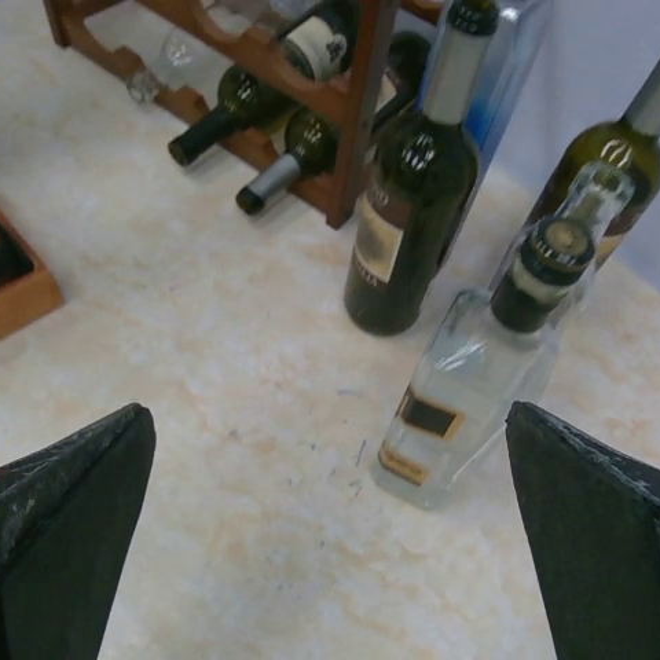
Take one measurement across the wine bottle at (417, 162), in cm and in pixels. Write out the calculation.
Physical size ≈ 7.0 cm
Edge pixels: (376, 151), (475, 179)
Size in pixels = √((475 − 376)² + (179 − 151)²) = 103 px
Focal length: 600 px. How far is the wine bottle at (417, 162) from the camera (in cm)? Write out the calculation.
Distance = focal length × physical size / size in pixels = 600 × 7.0 / 103 = 40.8 cm
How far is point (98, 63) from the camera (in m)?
0.693
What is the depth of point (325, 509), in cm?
45.5
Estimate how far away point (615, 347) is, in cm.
57.7
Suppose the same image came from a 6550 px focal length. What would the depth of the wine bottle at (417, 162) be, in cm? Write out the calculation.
Distance = focal length × physical size / size in pixels = 6550 × 7.0 / 103 = 445.1 cm
